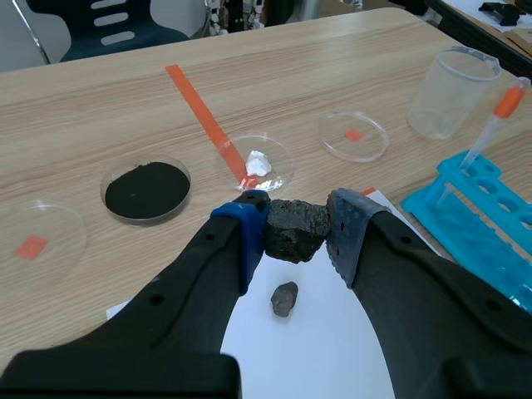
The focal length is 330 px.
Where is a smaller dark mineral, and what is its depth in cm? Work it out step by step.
Location: (284, 298)
Opposite edges: (276, 315), (292, 281)
Apparent span = √((292 − 276)² + (315 − 281)²) = 38 px
Physical span ≈ 3.0 cm
Depth = focal length × physical span / apparent span = 330 × 3.0 / 38 = 26.1 cm
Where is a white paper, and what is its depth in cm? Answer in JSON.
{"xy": [324, 342], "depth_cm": 26.2}
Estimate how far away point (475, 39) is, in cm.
67.7
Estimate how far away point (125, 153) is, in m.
0.366
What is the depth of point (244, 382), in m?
0.239
